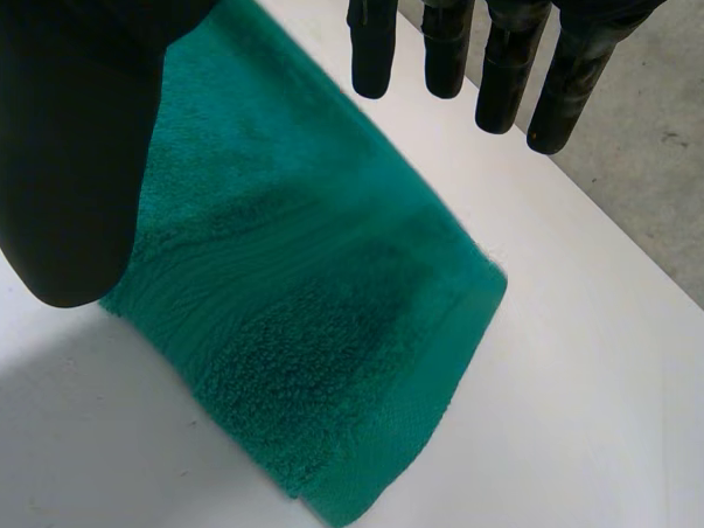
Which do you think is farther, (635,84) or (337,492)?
(635,84)

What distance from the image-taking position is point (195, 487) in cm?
14.4

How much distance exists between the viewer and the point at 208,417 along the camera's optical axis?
158mm

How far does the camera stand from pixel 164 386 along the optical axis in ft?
0.510

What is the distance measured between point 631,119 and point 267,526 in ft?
1.861

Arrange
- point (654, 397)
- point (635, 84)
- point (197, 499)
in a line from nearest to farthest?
point (197, 499)
point (654, 397)
point (635, 84)

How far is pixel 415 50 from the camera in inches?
20.90

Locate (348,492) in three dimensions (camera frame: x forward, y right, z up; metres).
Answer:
(0.170, -0.001, -0.084)

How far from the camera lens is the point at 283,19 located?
1.254 feet

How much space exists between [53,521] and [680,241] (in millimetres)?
642

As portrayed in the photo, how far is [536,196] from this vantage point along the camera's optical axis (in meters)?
0.469

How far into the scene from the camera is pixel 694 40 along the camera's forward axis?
46.5 centimetres

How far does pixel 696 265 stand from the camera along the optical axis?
546 millimetres

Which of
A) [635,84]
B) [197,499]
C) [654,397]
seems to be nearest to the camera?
[197,499]

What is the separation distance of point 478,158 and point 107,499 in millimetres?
406

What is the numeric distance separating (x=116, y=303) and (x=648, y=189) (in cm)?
58.6

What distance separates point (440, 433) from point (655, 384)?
251mm

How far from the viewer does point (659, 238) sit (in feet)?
1.823

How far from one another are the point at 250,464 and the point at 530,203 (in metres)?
0.380

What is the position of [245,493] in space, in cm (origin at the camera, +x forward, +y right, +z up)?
(15.1, -3.5, -7.5)

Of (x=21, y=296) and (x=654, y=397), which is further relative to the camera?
(x=654, y=397)

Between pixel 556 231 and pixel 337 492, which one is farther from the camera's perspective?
pixel 556 231

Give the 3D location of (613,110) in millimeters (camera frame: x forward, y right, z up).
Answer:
(525, 303, 178)
